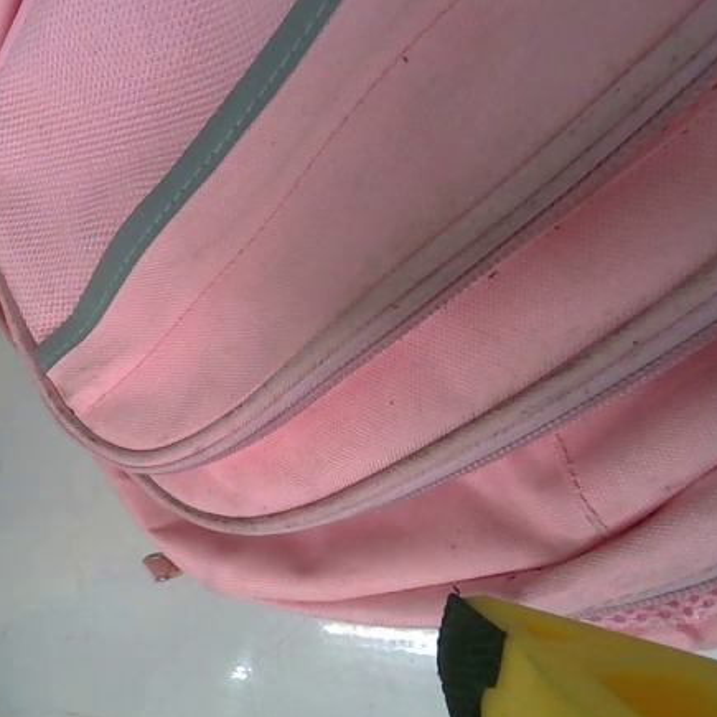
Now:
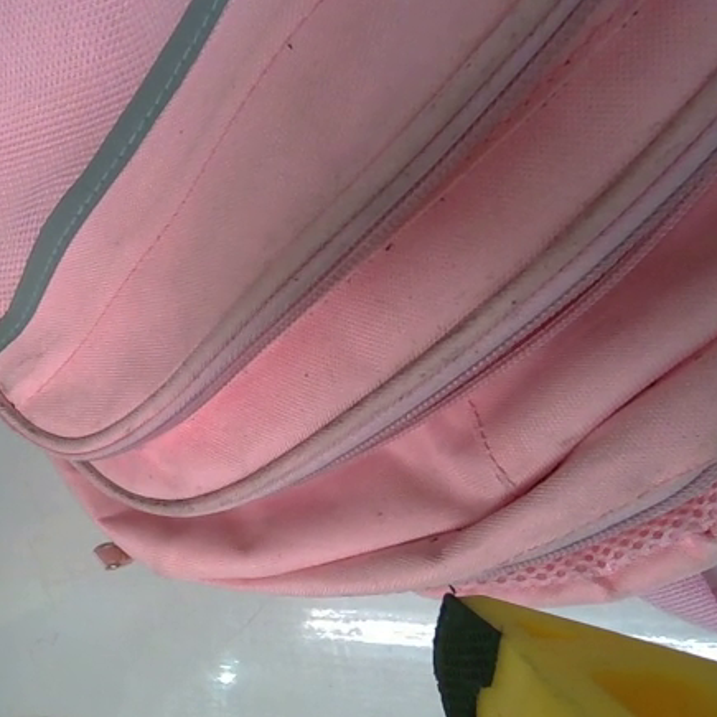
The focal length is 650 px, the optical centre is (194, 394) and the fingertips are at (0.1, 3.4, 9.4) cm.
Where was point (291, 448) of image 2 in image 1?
[369, 476]
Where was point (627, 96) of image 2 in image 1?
out of view
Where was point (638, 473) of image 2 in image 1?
out of view
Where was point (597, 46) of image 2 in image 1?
out of view
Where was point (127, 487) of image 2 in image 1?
[185, 500]
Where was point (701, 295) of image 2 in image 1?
out of view
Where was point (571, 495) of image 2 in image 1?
[674, 545]
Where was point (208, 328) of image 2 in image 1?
[293, 351]
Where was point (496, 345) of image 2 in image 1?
[609, 385]
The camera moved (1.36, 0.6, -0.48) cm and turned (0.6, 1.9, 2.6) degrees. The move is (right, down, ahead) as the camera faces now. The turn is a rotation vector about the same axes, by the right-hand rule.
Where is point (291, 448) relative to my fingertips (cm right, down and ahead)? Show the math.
In image 1: (369, 476)
Lens distortion: small
With the camera's turn undone = (369, 476) rotated by (-0.6, -1.9, -2.6) degrees = (350, 475)
Shift in x = 350 - 291 = 59 px
Pixels from centre = 350 - 194 = 156 px
Depth = (focal length · move right - pixels from centre · move ahead) / shift = (650 · 1.36 - 156 · (-0.48)) / 59 = (884 - (-74.88)) / 59 = 958.88 / 59 = 16.3 cm
Right of the camera = (x - centre x) · depth / focal length = (291 - 194) · 16.3 / 650 = 2.4 cm
Down from the camera = (y - centre y) · depth / focal length = (448 - 394) · 16.3 / 650 = 1.4 cm
From the fingertips = (right, down, depth) - fingertips = (2.4, 1.4, 16.3) - (0.1, 3.4, 9.4) = (2.3, -2.0, 6.9) cm
Would the fingertips close on that exact spot? no
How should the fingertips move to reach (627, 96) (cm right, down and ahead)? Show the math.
In image 1: out of view, so can't triangulate
Estimated depth ≈ 11.3 cm
Right of the camera = (x - centre x) · depth / focal length = (627 - 194) · 11.3 / 650 = 7.5 cm
Down from the camera = (y - centre y) · depth / focal length = (96 - 394) · 11.3 / 650 = -5.2 cm
From the fingertips = (right, down, depth) - fingertips = (7.5, -5.2, 11.3) - (0.1, 3.4, 9.4) = (7.4, -8.6, 1.9) cm
Would the fingertips close on that exact spot? no
